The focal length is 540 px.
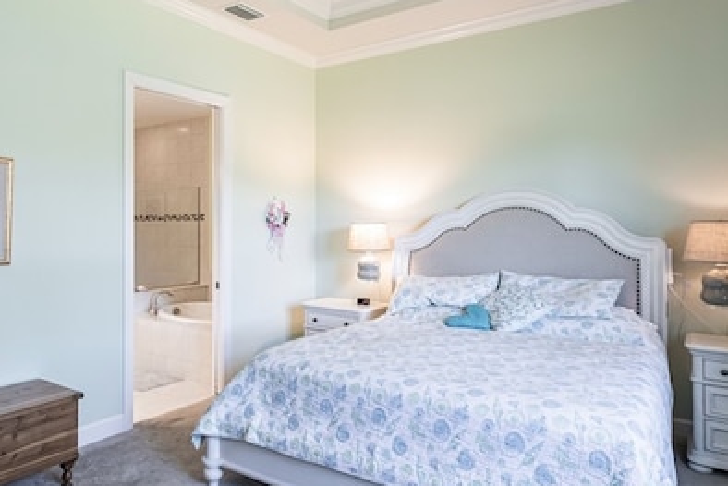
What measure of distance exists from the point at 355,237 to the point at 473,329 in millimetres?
1397

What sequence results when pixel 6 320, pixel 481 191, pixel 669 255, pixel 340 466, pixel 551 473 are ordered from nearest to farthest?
pixel 551 473 < pixel 340 466 < pixel 6 320 < pixel 669 255 < pixel 481 191

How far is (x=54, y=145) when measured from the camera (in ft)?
9.58

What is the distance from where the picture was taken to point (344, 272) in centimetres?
485

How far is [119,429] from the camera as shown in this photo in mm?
3354

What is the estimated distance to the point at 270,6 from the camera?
367cm

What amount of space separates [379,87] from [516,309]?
7.58 feet

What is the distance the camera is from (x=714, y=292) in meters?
3.20

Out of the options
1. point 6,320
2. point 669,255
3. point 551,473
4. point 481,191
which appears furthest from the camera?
point 481,191

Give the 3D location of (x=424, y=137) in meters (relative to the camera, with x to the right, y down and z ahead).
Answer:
(0.48, -0.87, 4.42)

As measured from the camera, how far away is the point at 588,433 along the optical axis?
1880mm

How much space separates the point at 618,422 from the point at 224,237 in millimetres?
2968

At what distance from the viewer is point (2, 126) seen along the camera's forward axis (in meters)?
2.67

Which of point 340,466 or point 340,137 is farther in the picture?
point 340,137

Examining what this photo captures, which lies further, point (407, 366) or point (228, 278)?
point (228, 278)

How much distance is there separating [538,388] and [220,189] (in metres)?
2.78

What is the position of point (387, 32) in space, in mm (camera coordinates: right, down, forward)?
(177, -1703, 4270)

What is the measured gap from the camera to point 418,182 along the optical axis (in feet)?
14.6

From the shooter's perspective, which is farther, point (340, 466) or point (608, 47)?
point (608, 47)

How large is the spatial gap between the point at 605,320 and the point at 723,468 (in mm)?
912

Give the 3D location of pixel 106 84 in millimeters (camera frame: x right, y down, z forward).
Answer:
(-1605, -989, 3178)

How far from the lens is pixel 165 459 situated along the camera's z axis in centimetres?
304

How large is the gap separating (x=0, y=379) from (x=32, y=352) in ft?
0.66
